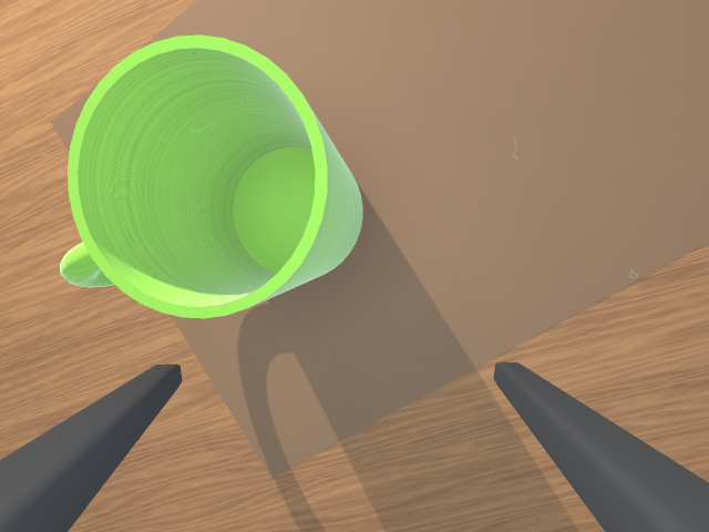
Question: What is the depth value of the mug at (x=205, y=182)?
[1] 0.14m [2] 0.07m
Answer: [1] 0.14m

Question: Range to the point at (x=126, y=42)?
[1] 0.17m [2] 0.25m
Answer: [1] 0.17m

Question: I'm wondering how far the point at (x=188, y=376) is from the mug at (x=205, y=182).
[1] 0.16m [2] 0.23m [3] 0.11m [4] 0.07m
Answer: [3] 0.11m

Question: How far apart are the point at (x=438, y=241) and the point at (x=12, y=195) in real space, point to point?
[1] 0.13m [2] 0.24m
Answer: [2] 0.24m

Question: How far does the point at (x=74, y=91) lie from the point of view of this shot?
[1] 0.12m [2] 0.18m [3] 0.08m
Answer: [2] 0.18m

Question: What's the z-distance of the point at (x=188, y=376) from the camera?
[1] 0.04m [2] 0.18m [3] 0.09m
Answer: [2] 0.18m

